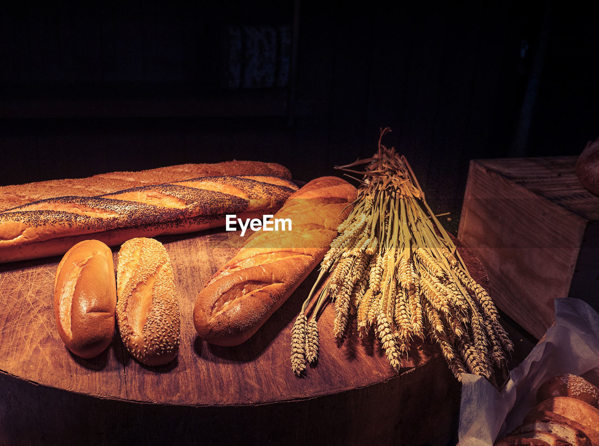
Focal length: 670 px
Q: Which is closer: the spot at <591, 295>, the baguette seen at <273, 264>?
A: the baguette seen at <273, 264>
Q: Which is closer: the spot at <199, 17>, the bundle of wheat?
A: the bundle of wheat
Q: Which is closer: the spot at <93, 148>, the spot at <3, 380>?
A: the spot at <3, 380>
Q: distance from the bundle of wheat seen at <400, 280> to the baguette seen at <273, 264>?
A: 18.6 cm
